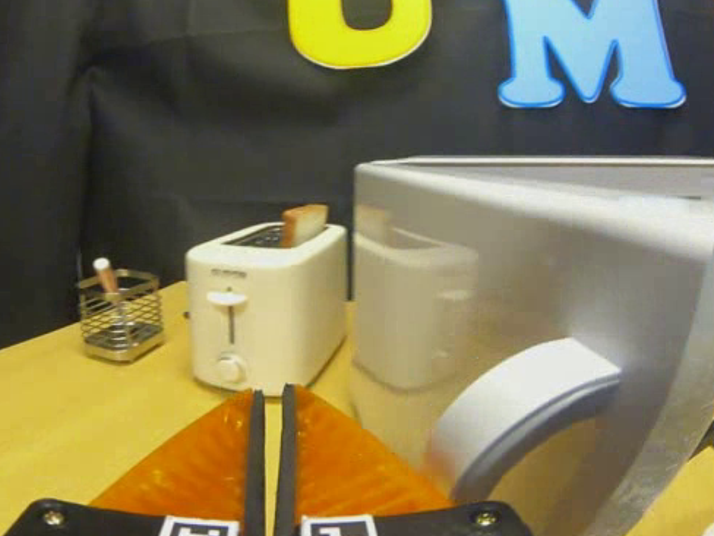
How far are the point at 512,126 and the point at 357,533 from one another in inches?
30.46

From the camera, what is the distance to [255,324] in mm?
413

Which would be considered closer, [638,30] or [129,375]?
[129,375]

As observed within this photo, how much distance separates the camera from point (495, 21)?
699mm

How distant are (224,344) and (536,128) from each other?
0.616 m

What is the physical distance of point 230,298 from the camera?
40.6 centimetres

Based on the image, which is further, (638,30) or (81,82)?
(81,82)

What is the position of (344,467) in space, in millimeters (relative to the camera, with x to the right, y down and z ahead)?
(-1, 54, 104)

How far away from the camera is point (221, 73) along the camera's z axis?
809 mm

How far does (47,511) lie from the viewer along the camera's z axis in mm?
63

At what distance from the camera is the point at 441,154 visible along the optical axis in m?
0.768

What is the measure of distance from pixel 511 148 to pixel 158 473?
2.503 feet

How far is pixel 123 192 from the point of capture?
883 mm

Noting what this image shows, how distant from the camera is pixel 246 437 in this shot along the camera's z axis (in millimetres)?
116

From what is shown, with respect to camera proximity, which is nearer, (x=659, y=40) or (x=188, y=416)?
(x=188, y=416)

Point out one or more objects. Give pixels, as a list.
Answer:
- door handle [517,410]
- microwave door [561,315]

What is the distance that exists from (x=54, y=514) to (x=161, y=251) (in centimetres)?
91.2

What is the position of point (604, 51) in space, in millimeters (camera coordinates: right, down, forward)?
(444, -393, 664)
